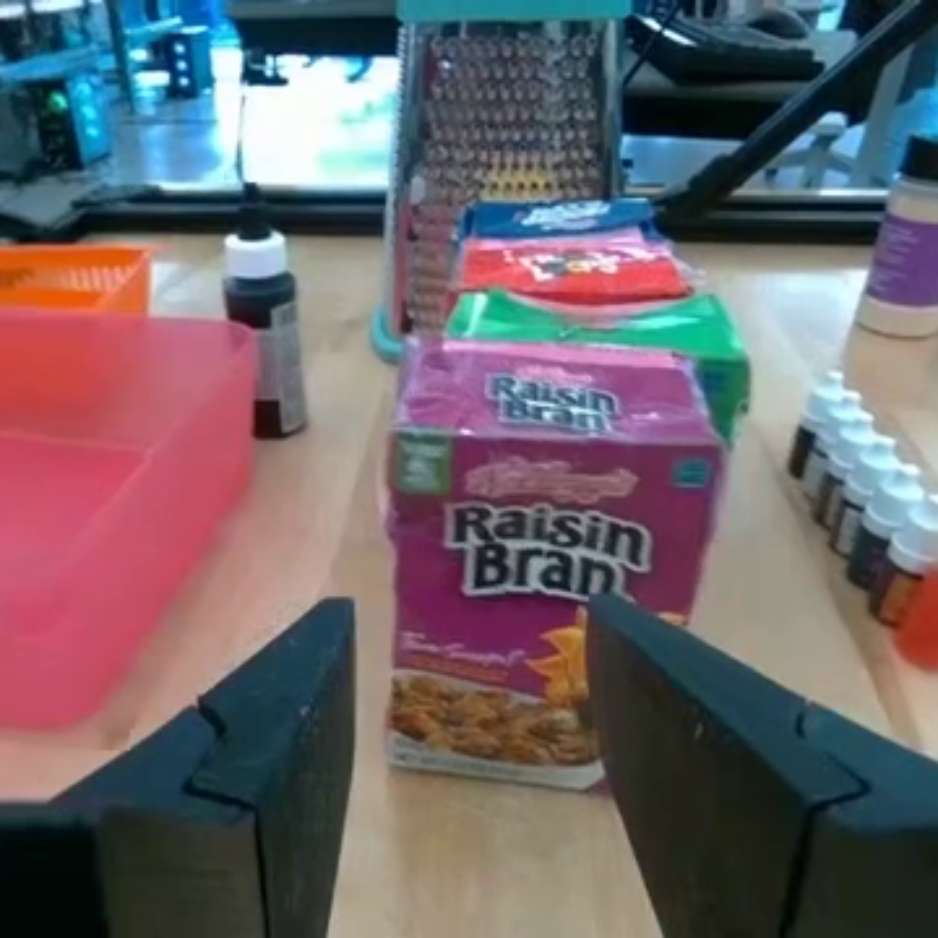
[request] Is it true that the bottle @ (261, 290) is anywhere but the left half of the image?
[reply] no
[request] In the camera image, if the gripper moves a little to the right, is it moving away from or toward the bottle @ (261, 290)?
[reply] away from
